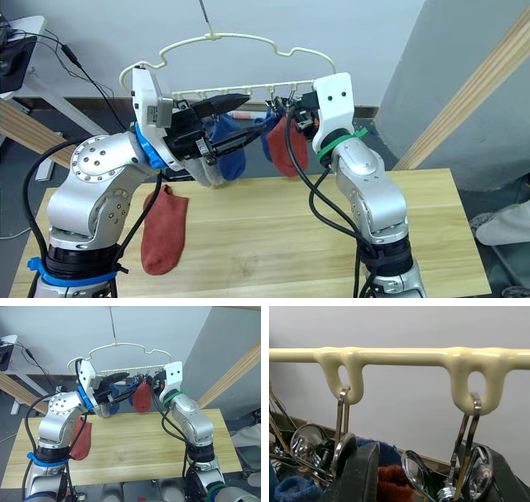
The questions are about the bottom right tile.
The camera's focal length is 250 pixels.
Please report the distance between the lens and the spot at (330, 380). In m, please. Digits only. 0.09
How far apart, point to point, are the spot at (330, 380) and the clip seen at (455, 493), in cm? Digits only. 6
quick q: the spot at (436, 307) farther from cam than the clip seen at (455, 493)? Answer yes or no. Yes
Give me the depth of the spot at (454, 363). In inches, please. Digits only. 3
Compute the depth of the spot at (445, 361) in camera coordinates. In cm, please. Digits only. 7
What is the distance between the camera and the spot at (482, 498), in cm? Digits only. 7
